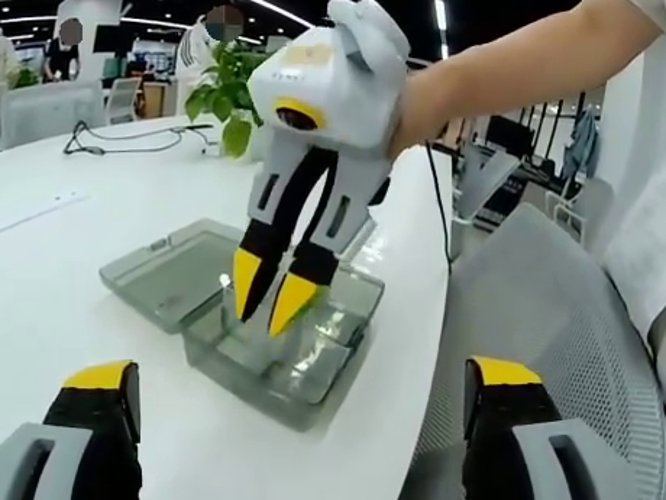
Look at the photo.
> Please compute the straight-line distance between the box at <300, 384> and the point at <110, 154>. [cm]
About 71.7 centimetres, straight-line.
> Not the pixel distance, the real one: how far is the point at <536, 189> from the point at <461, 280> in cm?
It comes to 253.0 centimetres.
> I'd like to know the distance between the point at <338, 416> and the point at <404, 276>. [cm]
I'd say 23.4 centimetres.
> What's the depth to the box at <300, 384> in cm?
Roughly 22.3 centimetres.
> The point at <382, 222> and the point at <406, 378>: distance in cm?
Estimated: 34.1 centimetres.
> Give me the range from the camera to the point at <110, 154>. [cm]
Depth: 58.0 centimetres.
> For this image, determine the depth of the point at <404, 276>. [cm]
Roughly 40.4 centimetres from the viewpoint.
